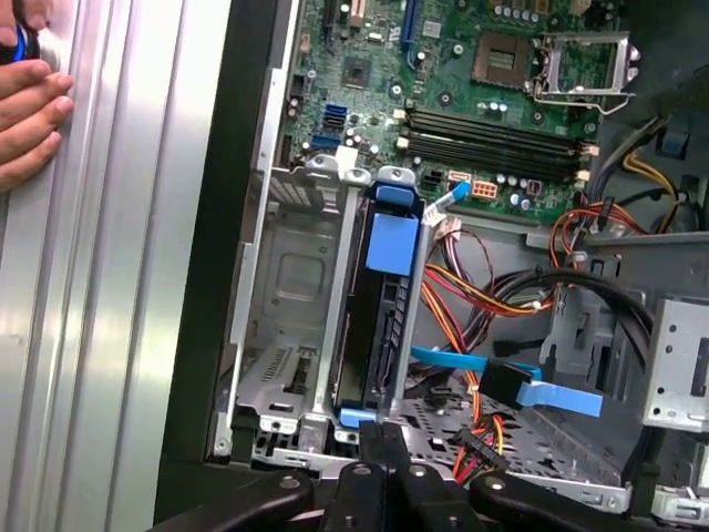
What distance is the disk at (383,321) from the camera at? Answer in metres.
0.209m
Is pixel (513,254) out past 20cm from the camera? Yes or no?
yes
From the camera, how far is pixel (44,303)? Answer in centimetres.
35.3cm
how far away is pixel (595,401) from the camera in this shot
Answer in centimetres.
15.9cm
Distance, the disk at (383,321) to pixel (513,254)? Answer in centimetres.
19.6cm
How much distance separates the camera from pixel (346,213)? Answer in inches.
8.1in
